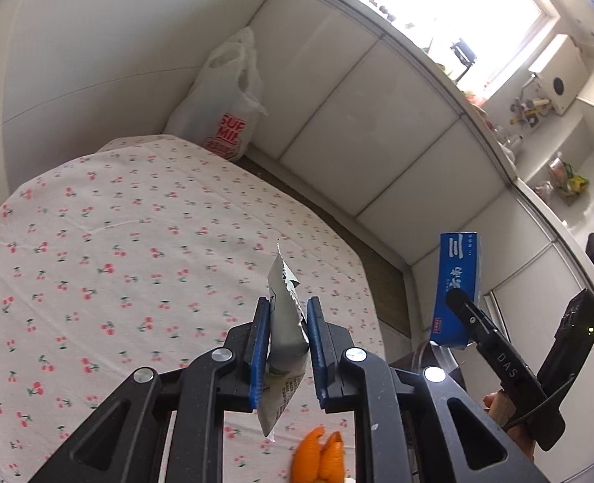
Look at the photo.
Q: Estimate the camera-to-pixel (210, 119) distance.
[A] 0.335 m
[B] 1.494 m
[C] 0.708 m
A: [C] 0.708 m
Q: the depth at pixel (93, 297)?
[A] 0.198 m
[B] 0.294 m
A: [A] 0.198 m
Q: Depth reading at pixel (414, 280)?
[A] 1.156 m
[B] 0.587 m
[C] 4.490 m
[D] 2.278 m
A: [A] 1.156 m
